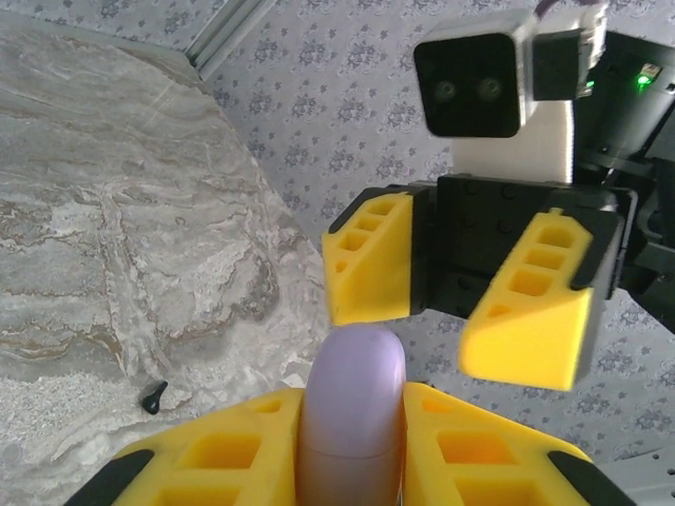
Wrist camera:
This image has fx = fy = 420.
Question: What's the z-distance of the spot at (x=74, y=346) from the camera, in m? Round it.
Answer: Around 0.33 m.

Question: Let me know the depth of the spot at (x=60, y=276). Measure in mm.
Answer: Somewhere near 346 mm.

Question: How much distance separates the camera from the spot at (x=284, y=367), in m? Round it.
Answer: The camera is 0.50 m from the spot at (x=284, y=367).

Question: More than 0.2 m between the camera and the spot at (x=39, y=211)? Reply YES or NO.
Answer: YES.

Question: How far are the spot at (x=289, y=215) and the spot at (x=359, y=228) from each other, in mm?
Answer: 527 mm

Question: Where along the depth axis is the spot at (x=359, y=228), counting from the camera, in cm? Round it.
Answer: Close to 17 cm.

